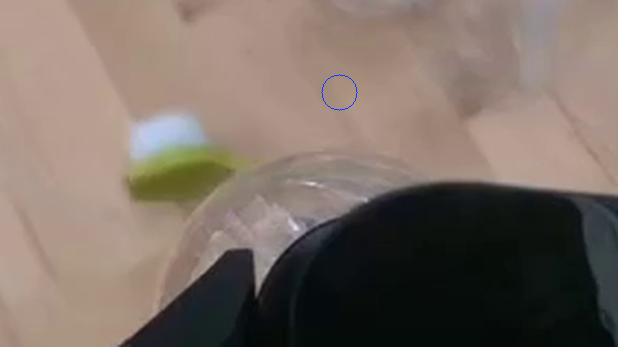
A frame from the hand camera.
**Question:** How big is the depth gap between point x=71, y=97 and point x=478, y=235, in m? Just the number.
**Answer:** 0.291

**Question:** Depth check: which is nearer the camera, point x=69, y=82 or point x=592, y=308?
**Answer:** point x=592, y=308

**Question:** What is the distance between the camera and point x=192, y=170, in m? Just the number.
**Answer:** 0.325

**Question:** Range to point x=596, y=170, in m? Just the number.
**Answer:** 0.349

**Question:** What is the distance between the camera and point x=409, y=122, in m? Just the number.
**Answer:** 0.355

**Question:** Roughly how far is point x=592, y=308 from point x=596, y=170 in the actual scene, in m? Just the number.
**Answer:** 0.305

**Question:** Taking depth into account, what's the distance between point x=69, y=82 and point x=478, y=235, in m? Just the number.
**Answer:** 0.328

